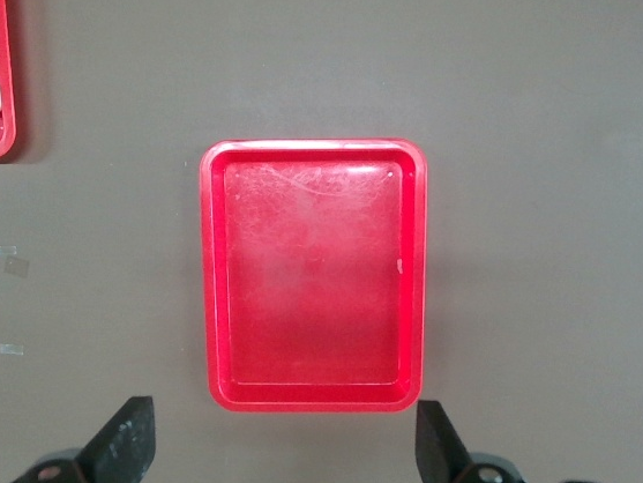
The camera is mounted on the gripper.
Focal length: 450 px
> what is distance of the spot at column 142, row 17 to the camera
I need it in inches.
20.9
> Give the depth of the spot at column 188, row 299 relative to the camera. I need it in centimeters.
56.9
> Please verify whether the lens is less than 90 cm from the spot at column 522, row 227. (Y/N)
Y
